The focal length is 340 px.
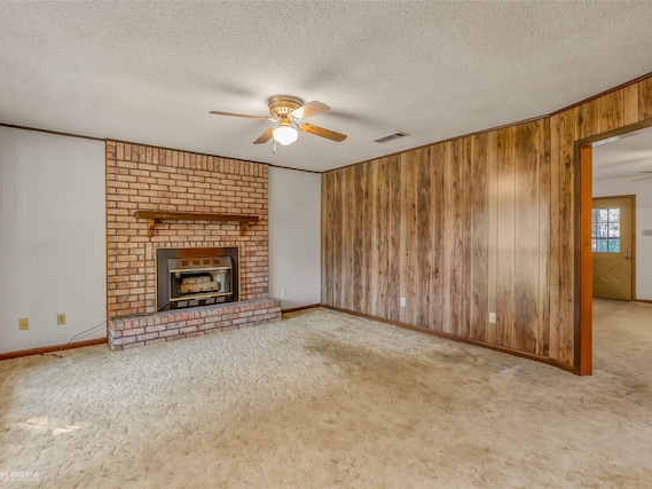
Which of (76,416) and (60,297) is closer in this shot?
(76,416)

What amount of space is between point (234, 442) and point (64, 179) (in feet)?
11.4

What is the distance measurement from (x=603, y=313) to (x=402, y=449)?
538 centimetres

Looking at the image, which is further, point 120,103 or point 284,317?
point 284,317

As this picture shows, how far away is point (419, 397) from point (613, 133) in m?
2.54

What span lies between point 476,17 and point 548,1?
0.33 m

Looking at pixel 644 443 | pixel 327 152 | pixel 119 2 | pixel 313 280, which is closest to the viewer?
pixel 119 2

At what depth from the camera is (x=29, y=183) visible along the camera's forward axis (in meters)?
3.54

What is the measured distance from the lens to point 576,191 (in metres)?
3.02

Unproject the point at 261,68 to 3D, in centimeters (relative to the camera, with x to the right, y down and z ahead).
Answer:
(-43, -118, 229)

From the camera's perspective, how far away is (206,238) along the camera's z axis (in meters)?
4.69

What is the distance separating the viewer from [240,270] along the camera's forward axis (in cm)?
498

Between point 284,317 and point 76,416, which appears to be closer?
point 76,416

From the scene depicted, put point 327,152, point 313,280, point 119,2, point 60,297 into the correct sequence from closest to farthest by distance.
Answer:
point 119,2, point 60,297, point 327,152, point 313,280

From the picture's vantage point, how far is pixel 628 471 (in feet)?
5.83

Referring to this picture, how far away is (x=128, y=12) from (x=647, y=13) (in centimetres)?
266

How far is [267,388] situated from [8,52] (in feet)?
9.29

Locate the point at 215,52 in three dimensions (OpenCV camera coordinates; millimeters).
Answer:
(-679, -1188, 2104)

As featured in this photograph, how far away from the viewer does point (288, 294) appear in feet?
18.3

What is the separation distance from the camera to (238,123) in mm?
3368

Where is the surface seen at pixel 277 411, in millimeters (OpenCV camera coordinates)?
(-333, 1157, 2358)

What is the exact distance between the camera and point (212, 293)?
4674 millimetres

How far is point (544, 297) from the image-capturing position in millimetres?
3311
